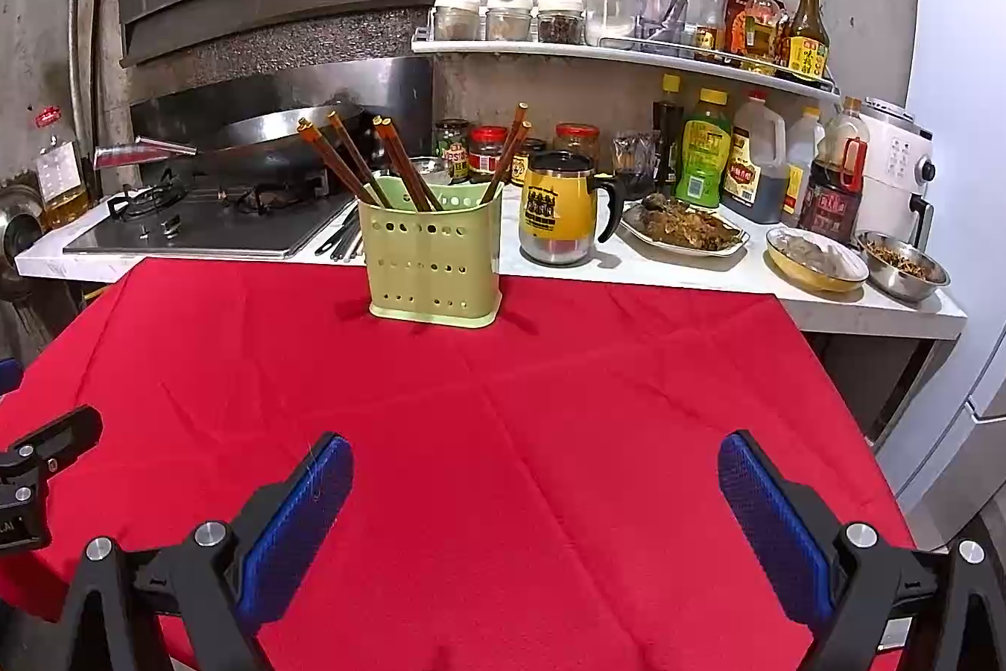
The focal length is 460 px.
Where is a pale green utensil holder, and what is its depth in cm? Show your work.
Location: (430, 265)
Opposite edges: (364, 246), (497, 258)
Size in pixels = √((497 - 364)² + (258 - 246)²) = 134 px
True size ≈ 13.6 cm
Depth = focal length × true size / size in pixels = 460 × 13.6 / 134 = 46.7 cm
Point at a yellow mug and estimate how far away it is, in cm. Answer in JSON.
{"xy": [558, 203], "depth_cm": 55.1}
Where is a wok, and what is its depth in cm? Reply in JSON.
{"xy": [260, 150], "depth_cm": 58.2}
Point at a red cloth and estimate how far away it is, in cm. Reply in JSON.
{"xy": [537, 577], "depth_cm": 25.2}
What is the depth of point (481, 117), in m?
0.870
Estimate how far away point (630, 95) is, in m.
0.827
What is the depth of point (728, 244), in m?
0.656
